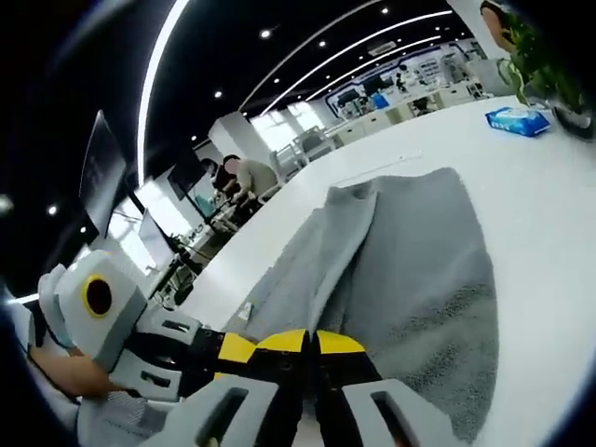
true distance the spot at pixel 416,318 to the towel at 410,269: 2 in
the towel at 410,269 distance to camera: 6 in
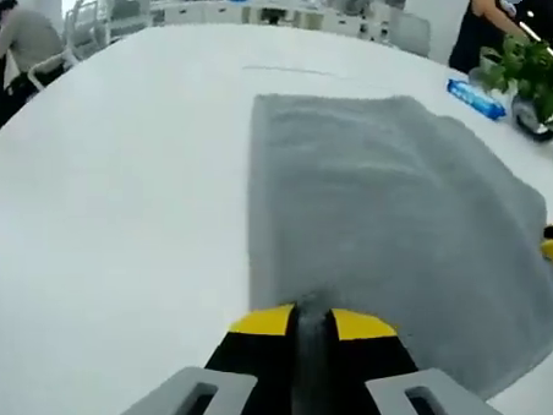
true distance the spot at pixel 277,262 to the grey towel at 383,205: 3 in
the white table at 89,186 distance to camera: 7 in
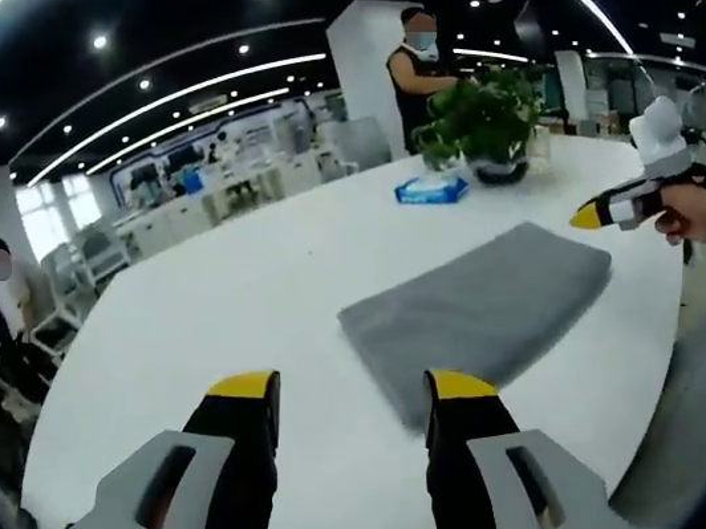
true distance the blue wipes pack at 430,188 to the towel at 482,309: 17 in
the person at 416,72 distance to camera: 52 in
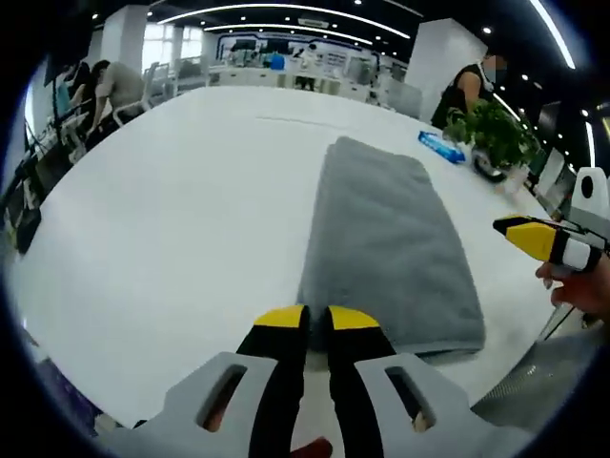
true distance the grey folded towel at 391,239 to the white table at 162,210: 9 in
the grey folded towel at 391,239 distance to camera: 7 in
